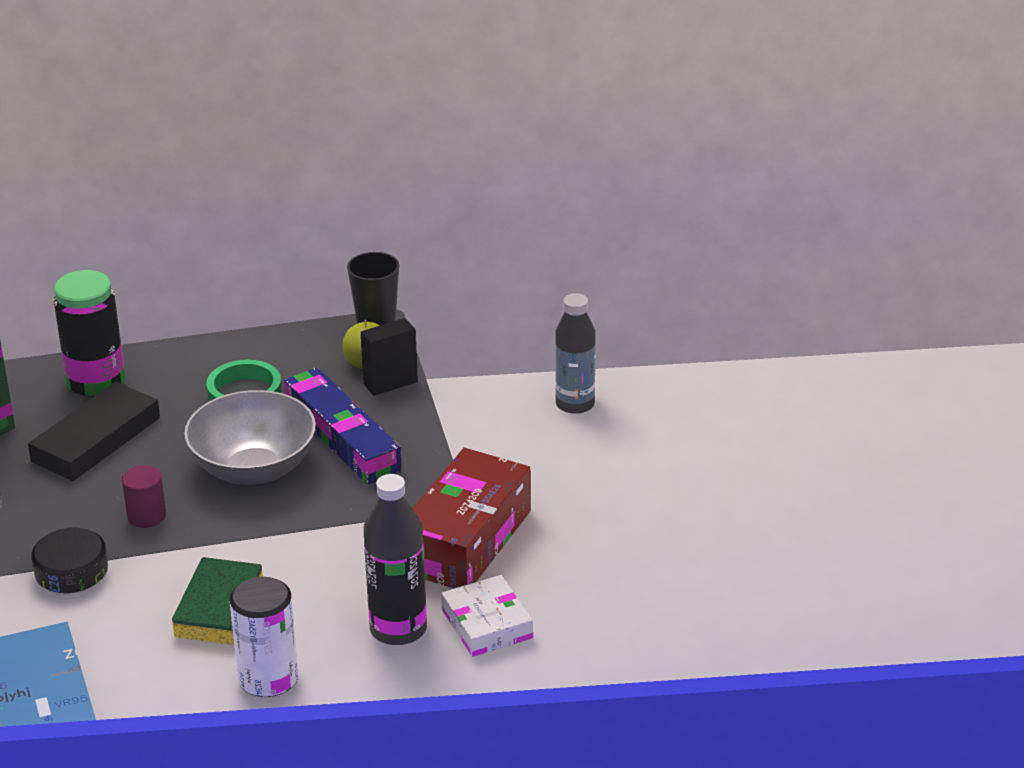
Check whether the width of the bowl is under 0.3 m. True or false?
true
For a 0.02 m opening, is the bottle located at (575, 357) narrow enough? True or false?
false
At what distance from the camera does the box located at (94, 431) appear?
roughly 2.84 m
